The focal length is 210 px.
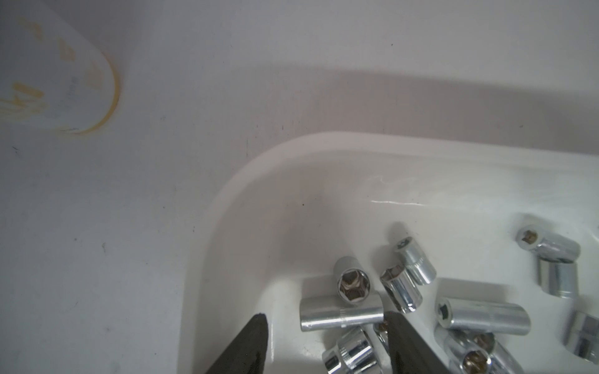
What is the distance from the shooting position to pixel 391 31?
0.138m

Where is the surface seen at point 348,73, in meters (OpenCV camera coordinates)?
(0.023, -0.075, 0.137)

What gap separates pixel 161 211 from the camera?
0.132 m

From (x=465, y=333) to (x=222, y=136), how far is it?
187 mm

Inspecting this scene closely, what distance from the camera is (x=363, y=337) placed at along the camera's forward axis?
0.127m

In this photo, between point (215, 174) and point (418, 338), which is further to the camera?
point (215, 174)

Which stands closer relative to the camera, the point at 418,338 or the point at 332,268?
the point at 418,338

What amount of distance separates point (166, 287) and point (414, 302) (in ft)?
0.503

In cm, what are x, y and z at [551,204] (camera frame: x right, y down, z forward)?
(15.3, 0.4, 13.5)

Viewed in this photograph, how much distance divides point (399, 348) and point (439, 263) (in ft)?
0.262

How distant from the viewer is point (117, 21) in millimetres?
132

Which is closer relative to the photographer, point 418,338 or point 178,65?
point 418,338

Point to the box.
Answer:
[224, 201]

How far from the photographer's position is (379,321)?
0.417 feet

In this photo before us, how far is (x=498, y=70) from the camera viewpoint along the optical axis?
0.458 feet

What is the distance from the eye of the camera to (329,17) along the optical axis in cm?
13.7

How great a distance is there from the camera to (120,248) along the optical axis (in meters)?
0.132

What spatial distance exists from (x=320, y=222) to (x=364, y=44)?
113 mm
